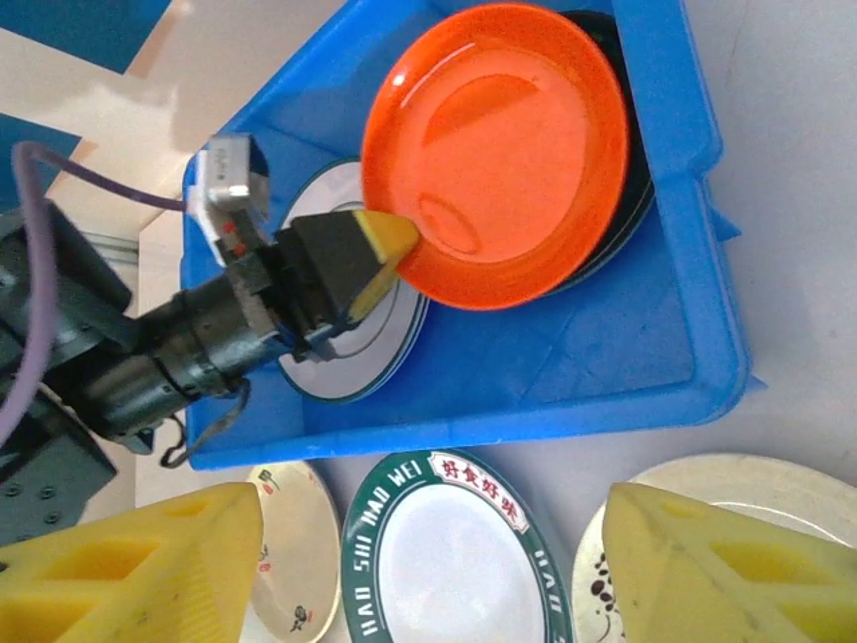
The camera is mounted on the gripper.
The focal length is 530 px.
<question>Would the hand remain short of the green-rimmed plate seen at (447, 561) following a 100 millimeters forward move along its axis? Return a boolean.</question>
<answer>True</answer>
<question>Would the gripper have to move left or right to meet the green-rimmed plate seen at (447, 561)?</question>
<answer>right</answer>
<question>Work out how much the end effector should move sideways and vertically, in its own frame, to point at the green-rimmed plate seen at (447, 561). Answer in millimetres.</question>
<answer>right 11, down 208</answer>
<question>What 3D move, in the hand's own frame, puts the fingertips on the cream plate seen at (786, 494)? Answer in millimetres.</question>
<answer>right 142, down 84, forward 88</answer>
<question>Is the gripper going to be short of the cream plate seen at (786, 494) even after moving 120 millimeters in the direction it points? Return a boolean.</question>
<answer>False</answer>
